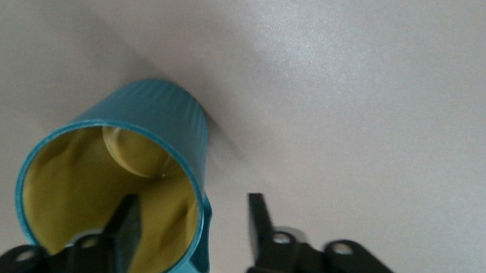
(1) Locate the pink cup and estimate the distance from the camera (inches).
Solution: not in the image
